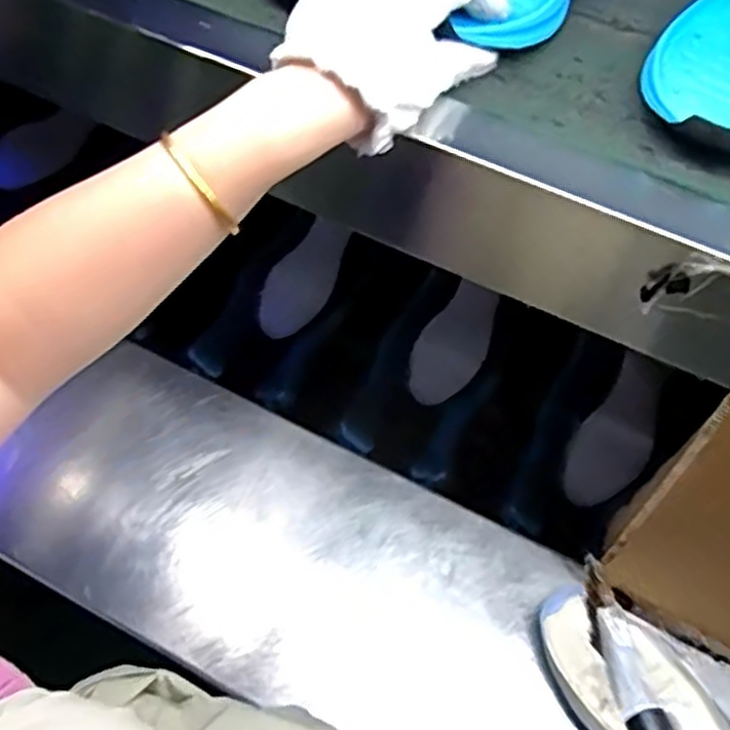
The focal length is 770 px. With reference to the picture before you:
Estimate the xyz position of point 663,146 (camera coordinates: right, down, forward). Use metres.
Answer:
(0.170, -0.124, 0.425)

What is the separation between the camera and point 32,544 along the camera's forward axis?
72.9 cm

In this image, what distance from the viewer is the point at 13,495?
0.744m

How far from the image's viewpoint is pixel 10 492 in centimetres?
74.5

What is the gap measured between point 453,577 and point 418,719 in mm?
121

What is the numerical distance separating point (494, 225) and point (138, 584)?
47.8 centimetres

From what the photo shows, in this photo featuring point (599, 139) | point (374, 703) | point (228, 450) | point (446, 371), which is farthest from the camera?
point (446, 371)

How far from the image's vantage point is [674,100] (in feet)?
1.370

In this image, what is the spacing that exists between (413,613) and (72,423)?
14.94 inches

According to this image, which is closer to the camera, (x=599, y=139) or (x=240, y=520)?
(x=599, y=139)

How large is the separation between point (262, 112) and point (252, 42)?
0.110 metres

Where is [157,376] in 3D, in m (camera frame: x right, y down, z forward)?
(-0.214, 0.010, 0.801)

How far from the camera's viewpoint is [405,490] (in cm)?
76.3

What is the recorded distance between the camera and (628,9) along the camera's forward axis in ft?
1.625

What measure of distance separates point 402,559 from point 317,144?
45.5 centimetres

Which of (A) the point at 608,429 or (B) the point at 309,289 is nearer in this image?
(A) the point at 608,429

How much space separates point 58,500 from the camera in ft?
2.454

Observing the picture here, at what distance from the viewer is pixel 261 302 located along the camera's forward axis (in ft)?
2.949

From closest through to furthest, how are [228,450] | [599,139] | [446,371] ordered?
[599,139] → [228,450] → [446,371]

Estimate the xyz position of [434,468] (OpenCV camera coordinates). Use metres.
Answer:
(0.075, 0.110, 0.832)

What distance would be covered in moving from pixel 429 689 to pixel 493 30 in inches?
21.23

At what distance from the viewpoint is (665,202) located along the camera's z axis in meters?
0.402

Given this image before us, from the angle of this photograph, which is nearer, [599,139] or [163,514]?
[599,139]
